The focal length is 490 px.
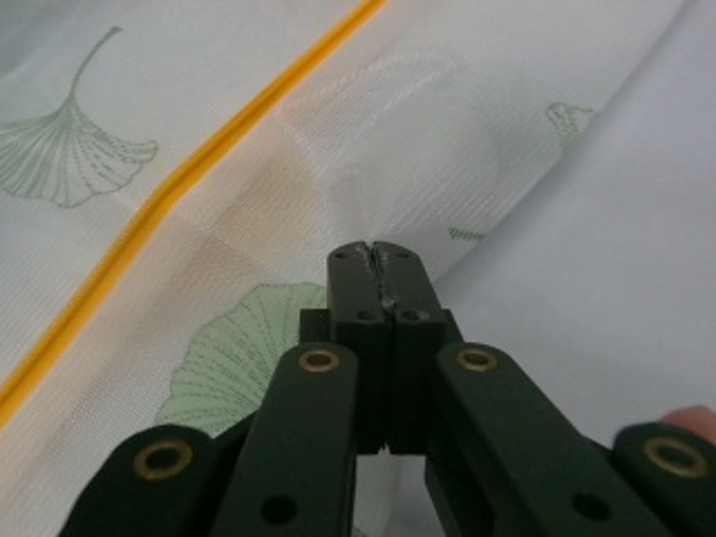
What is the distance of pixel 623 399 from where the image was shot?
0.11 metres

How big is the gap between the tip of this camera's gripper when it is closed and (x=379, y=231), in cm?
1.9

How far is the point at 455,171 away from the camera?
13.3 cm

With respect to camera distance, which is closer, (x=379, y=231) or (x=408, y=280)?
(x=408, y=280)

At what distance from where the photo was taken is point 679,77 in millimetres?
153

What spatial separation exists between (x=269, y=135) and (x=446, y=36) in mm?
70

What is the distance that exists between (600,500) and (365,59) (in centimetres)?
15.6

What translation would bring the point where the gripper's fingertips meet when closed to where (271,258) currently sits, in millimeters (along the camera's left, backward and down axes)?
(29, -23, -9)

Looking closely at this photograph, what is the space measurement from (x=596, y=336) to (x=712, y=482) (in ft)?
0.23

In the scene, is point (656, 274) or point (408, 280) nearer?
point (408, 280)

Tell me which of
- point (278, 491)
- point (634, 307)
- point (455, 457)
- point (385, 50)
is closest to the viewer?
point (278, 491)

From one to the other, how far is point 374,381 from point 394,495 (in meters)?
0.03

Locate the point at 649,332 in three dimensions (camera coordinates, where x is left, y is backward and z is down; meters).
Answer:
(-0.070, -0.118, 0.015)

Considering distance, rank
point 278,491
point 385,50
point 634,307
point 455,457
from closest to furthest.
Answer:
1. point 278,491
2. point 455,457
3. point 634,307
4. point 385,50

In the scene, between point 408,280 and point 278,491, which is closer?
point 278,491

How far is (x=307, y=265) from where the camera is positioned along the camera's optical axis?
0.419ft

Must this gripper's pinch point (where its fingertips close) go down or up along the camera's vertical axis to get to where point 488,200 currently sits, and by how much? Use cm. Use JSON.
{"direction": "up", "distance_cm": 2.4}

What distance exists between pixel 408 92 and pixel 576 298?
8.2 centimetres

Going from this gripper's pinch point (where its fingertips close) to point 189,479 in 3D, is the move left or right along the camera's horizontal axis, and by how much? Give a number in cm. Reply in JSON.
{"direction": "left", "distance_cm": 2.4}

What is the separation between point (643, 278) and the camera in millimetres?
124

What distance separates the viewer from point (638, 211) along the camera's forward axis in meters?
0.13

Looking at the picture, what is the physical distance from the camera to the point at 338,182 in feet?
0.46

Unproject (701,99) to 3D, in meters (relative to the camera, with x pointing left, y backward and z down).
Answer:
(-0.102, -0.147, -0.050)

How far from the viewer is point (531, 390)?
0.216 feet

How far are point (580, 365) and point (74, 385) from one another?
13.3 cm

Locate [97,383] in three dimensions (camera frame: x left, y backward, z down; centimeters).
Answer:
(7.2, -13.2, 3.2)

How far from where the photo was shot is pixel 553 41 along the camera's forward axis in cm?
16.3
